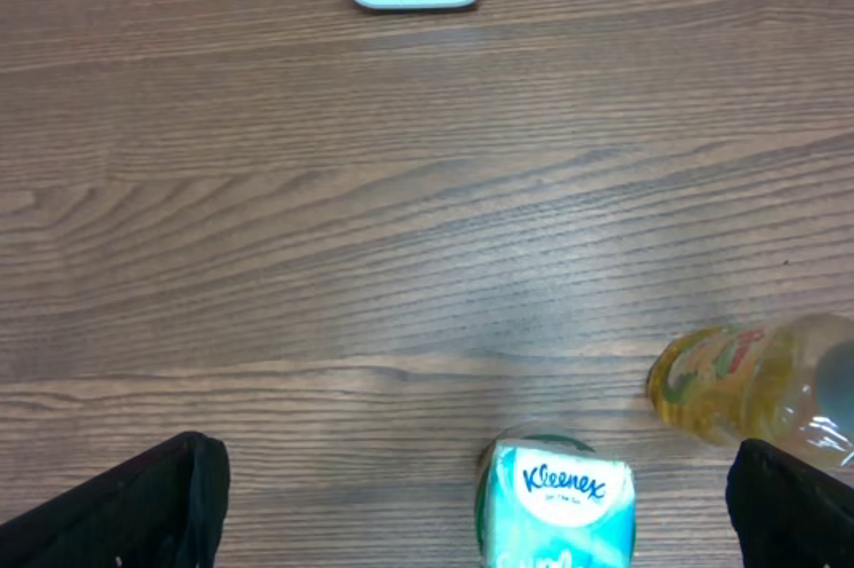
Query: If this photo were printed on thin paper and viewed through the back against a light, would the bottle near (813, 384) appear to the left or right of the teal packet near (556, 498)?
Result: Left.
Query: Which side of the teal packet near (556, 498), left or right, should a spoon go if it must sit between the teal packet near (556, 498) and the bottle near (813, 384) in the picture?
Result: Right.
